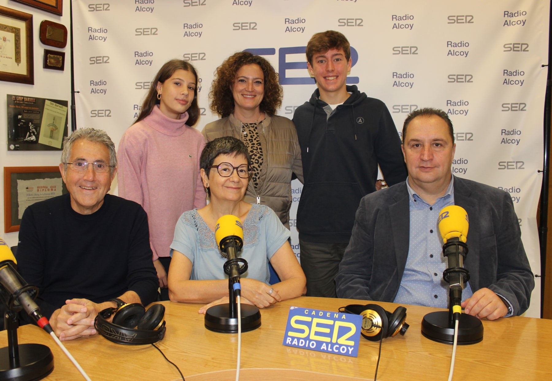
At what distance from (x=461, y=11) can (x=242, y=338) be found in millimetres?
3332

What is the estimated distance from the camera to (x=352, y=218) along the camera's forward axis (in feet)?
10.1

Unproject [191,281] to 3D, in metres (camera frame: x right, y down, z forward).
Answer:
(-0.41, 0.45, 2.08)

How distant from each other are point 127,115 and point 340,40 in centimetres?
220

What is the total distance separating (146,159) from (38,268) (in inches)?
45.5

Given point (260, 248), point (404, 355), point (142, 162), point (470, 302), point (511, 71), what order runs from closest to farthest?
1. point (404, 355)
2. point (470, 302)
3. point (260, 248)
4. point (142, 162)
5. point (511, 71)

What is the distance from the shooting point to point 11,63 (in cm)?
354

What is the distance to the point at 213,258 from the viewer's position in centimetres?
227

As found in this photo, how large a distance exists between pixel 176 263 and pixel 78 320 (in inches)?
25.4

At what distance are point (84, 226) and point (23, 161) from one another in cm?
198

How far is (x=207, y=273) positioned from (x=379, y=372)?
118cm

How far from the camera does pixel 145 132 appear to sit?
9.89 feet

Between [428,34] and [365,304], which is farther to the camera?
[428,34]

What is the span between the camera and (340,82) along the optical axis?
10.3 feet

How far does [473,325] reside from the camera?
1.55 m

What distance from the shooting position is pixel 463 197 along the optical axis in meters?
2.20

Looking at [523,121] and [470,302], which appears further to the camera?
[523,121]

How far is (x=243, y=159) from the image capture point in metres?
2.38

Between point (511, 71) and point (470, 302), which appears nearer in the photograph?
point (470, 302)

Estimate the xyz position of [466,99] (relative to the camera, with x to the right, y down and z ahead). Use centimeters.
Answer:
(163, -78, 362)

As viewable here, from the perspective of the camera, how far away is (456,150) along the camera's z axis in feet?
12.0

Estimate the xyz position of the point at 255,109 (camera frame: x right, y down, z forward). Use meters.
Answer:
(-0.15, -0.62, 3.21)

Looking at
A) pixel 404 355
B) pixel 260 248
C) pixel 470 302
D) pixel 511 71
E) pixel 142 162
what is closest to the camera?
pixel 404 355
